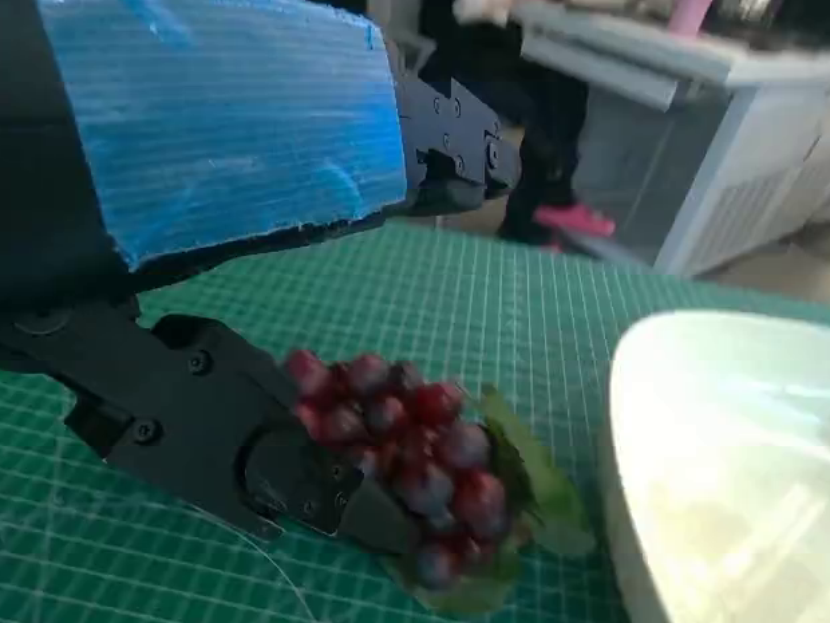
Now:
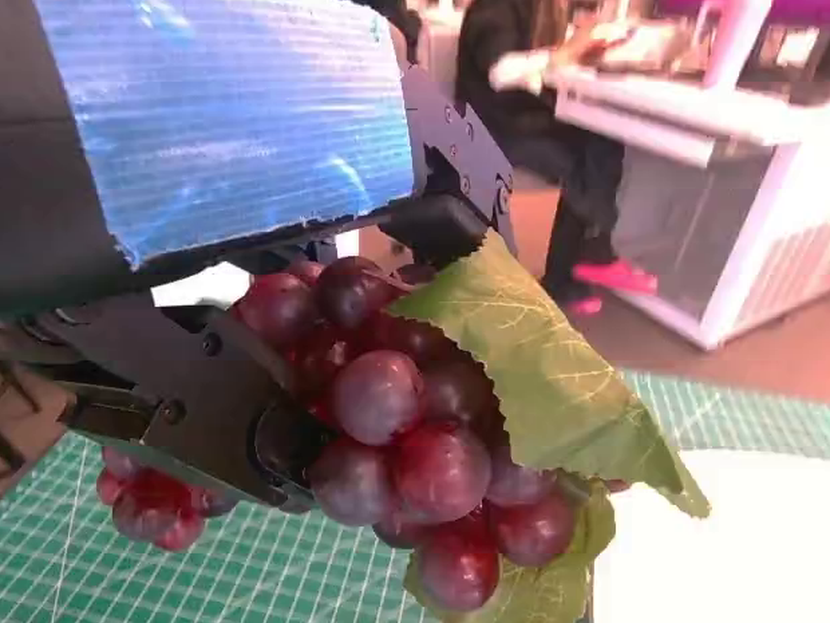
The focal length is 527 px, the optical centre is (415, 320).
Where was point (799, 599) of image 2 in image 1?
[773, 443]
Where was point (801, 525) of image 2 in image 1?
[775, 383]
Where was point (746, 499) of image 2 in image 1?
[730, 358]
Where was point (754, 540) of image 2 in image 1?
[734, 397]
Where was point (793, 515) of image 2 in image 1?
[769, 374]
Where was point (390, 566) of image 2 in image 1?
hidden
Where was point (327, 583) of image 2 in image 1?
hidden
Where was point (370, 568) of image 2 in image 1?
hidden
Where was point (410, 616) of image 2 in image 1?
hidden
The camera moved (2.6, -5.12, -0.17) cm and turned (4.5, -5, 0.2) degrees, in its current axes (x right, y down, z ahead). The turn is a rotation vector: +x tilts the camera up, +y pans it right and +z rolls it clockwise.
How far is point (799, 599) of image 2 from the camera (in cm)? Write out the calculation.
In image 1: (773, 443)
Lens distortion: small
Corrected for the turn = (773, 443) rotated by (-4.5, 5, -0.2) degrees = (855, 496)
Shift in y = 496 - 599 = -103 px
Pixels from centre = 496 - 320 = 176 px
Depth = (focal length · move down - pixels from centre · move ahead) / shift = (527 · (-5.12) - 176 · (-0.17)) / (-103) = (-2698.24 - (-29.92)) / (-103) = -2668.32 / (-103) = 25.9 cm
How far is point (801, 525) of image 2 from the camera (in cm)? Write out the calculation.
In image 1: (775, 383)
Lens distortion: small
Corrected for the turn = (775, 383) rotated by (-4.5, 5, -0.2) degrees = (853, 430)
Shift in y = 430 - 525 = -95 px
Pixels from centre = 430 - 320 = 110 px
Depth = (focal length · move down - pixels from centre · move ahead) / shift = (527 · (-5.12) - 110 · (-0.17)) / (-95) = (-2698.24 - (-18.7)) / (-95) = -2679.54 / (-95) = 28.2 cm
